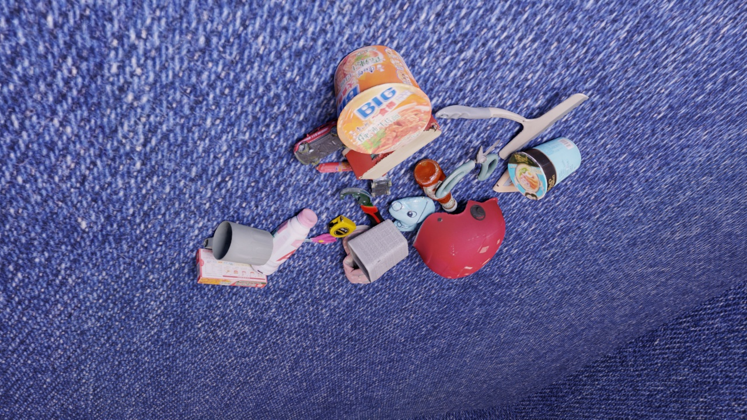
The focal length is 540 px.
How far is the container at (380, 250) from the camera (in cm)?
122.7
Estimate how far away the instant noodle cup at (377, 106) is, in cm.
85.4
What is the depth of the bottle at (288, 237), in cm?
118.9
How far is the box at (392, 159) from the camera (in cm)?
97.0
